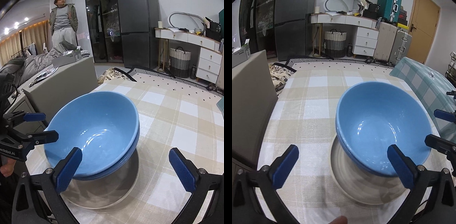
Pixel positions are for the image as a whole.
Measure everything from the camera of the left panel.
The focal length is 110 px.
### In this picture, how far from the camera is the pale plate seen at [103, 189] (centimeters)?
16.7 cm

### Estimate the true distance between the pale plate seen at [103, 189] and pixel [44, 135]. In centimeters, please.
14.8 cm

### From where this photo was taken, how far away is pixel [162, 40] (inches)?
53.6 in

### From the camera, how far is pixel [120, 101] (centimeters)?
19.4 cm

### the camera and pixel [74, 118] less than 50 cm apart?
yes

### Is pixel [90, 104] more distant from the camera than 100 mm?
yes

